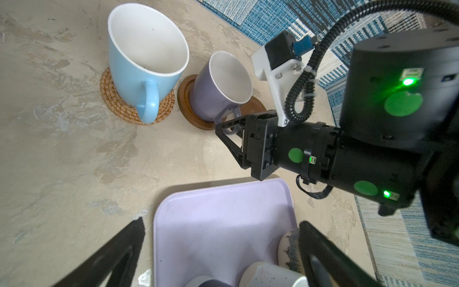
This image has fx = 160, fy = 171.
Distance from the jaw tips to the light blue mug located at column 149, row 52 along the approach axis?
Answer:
187 mm.
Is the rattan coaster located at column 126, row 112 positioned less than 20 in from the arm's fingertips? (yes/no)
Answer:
Yes.
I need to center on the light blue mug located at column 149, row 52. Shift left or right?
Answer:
Left.
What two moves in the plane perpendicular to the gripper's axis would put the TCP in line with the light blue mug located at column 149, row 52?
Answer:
95 mm to the left; 88 mm up.
